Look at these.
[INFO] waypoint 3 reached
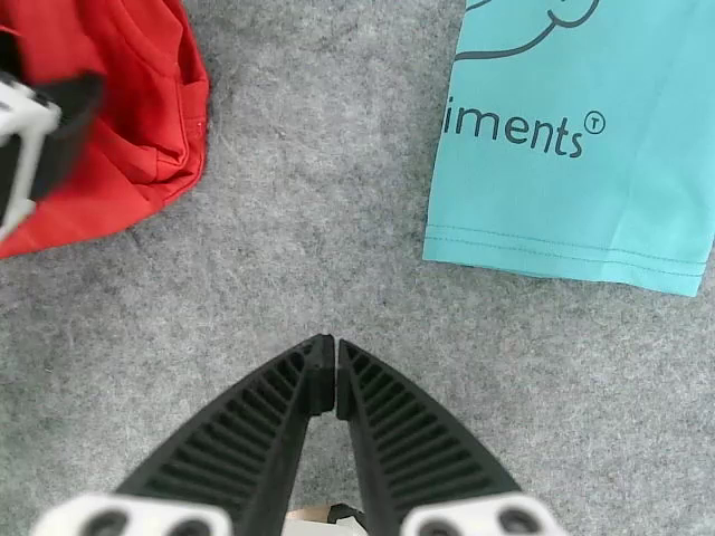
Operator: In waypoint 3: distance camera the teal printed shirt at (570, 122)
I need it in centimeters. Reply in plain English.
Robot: 24.5 cm.
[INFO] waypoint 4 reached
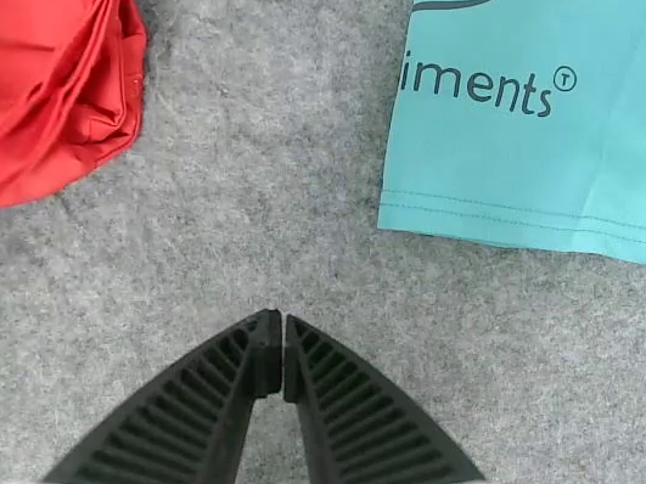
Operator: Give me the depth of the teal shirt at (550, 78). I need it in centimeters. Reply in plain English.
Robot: Roughly 24.6 cm.
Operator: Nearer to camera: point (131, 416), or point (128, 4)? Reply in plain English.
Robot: The nearer one is point (131, 416).
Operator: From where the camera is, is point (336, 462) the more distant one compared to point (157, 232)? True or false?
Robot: False
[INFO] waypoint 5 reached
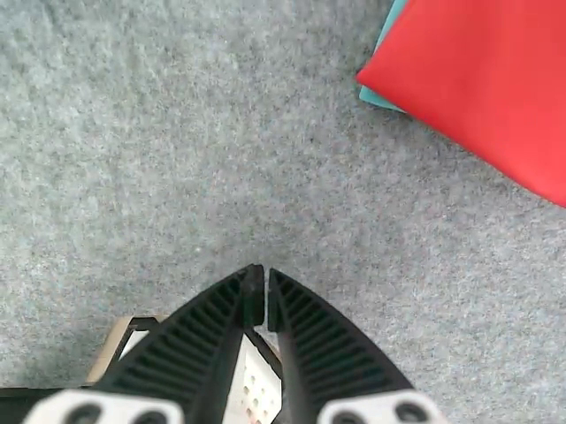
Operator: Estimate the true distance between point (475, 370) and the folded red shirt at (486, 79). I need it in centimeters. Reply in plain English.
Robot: Close to 18.7 cm.
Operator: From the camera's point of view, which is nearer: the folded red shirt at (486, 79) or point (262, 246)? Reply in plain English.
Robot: The folded red shirt at (486, 79) is in front.
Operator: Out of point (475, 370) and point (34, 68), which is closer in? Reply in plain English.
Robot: That's point (34, 68).
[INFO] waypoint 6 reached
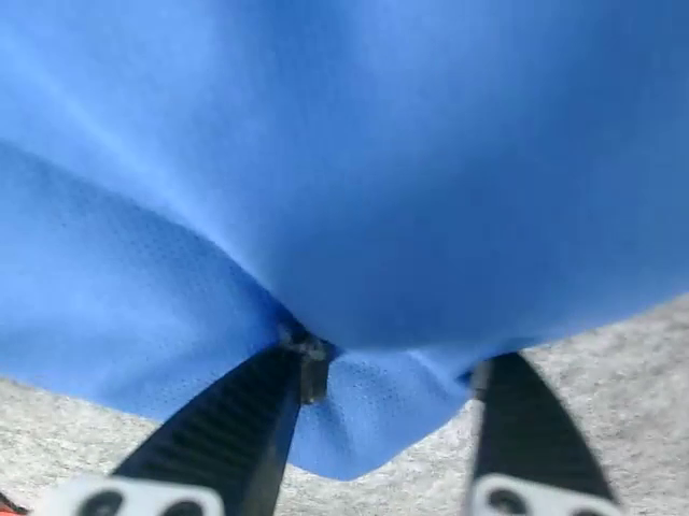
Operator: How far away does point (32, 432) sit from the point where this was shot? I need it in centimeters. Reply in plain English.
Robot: Somewhere near 16.7 cm.
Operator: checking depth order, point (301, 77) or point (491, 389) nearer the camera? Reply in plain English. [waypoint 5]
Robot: Point (301, 77) sits closer.
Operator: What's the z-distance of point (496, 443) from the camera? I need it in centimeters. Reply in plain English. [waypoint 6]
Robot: 8.7 cm, roughly.
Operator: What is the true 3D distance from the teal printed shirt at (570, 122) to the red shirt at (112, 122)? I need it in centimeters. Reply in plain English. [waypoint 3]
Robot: Close to 21.7 cm.
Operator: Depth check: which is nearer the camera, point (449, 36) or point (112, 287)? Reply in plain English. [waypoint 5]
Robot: I'd say point (449, 36).
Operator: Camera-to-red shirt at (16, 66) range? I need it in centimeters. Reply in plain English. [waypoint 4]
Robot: Maybe 24.0 cm.
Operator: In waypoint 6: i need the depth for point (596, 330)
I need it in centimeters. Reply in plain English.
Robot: Its depth is about 11.7 cm.
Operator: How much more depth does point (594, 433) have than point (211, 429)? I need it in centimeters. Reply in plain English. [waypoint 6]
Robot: About 6.5 cm further away.
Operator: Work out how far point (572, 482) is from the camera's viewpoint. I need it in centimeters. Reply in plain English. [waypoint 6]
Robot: Point (572, 482) sits about 7.9 cm away.
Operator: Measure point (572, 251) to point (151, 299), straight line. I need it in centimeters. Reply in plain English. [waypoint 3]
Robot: Close to 21.7 cm.
